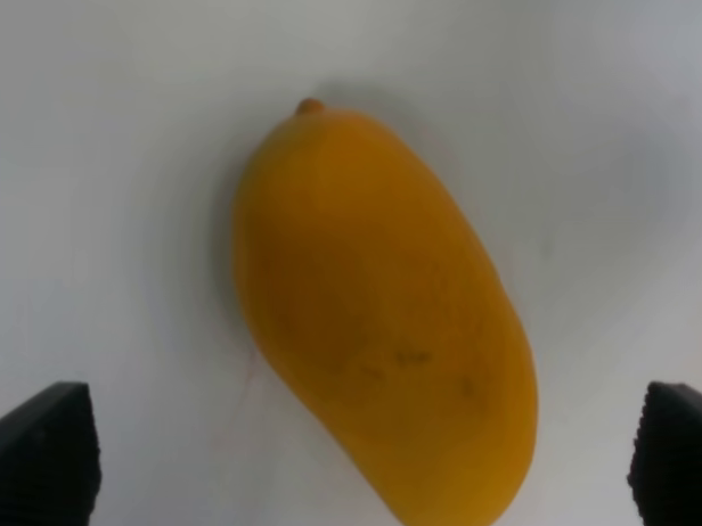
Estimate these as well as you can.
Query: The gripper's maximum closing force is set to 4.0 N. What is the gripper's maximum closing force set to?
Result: The gripper's maximum closing force is set to 4.0 N.
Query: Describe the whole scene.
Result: A smooth, elongated orange-yellow fruit that looks like a mango lies diagonally on a plain pale surface, with a small brown stem nub at its upper end and a few darker marks on its skin. Two black gripper fingertips show at the lower left and lower right edges. The bottom end of the fruit reaches the edge of the frame.
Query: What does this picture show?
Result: It shows an orange-yellow, mango-like fruit on a pale surface, seen between two black gripper fingertips.
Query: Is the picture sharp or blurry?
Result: Somewhat blurry, with soft focus.
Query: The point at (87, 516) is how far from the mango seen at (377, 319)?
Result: approx. 7.9 cm
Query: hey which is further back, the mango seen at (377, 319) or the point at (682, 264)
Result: the point at (682, 264)
